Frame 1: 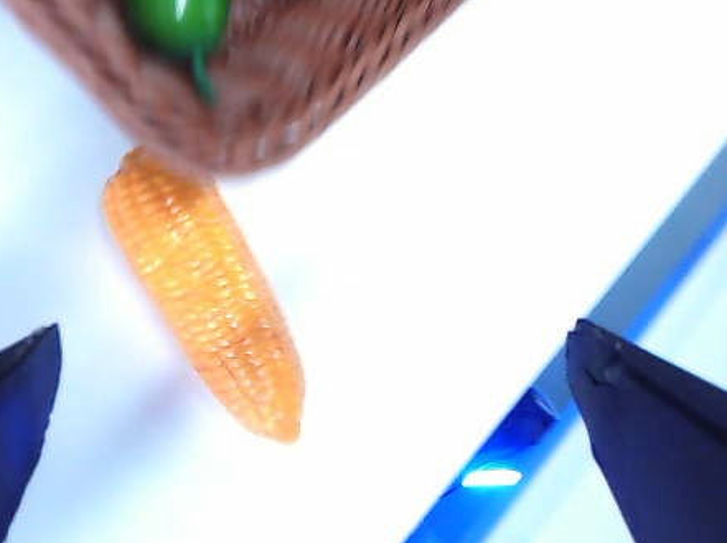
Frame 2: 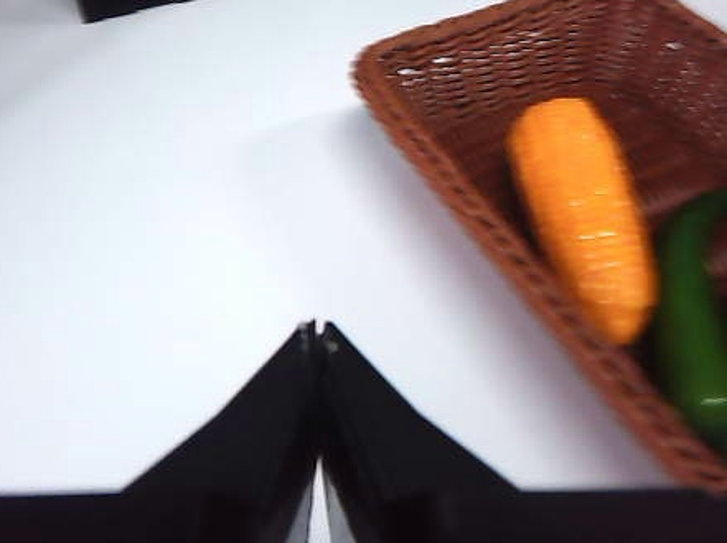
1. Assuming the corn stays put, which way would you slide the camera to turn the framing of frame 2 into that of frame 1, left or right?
right
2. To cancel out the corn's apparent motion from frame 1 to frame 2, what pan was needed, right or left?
right
